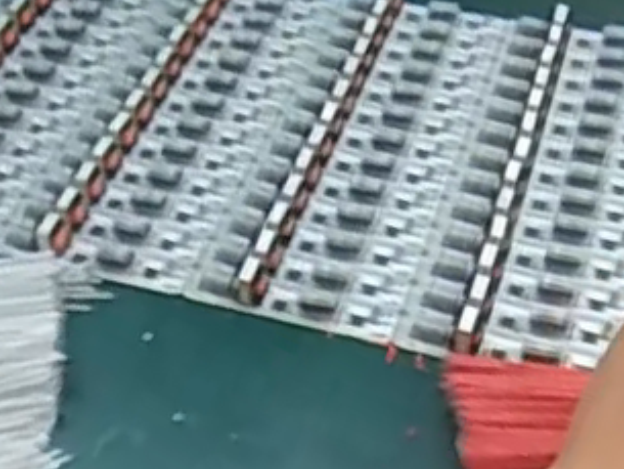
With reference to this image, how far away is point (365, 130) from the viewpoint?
0.453 metres

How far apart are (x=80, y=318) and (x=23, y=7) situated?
166 mm

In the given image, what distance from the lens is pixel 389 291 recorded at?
1.301ft

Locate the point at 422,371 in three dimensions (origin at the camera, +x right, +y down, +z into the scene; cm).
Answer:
(3.5, 4.4, 37.3)

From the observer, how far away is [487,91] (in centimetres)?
47.1

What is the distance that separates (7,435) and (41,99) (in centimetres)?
15.7

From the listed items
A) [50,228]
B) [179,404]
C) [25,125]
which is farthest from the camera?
[25,125]

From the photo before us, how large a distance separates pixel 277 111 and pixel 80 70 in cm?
8.3

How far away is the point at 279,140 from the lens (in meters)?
0.454

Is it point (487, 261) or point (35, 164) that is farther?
point (35, 164)

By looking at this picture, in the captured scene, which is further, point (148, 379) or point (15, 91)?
point (15, 91)

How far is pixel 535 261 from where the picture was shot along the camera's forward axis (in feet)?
1.334

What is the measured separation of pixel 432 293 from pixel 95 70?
0.575 feet

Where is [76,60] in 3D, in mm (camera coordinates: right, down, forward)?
(-96, -71, 479)

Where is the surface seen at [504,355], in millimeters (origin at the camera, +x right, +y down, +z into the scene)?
(62, 39, 378)

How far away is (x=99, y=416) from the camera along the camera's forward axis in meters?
0.362

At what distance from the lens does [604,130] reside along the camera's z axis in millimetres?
452

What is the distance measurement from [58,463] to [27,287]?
0.068 meters

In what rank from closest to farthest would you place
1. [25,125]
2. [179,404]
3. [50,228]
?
[179,404] < [50,228] < [25,125]

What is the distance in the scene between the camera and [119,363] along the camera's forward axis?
1.239 ft

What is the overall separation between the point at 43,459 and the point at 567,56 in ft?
0.888

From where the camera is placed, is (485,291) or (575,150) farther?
(575,150)

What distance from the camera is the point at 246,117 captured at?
459 mm
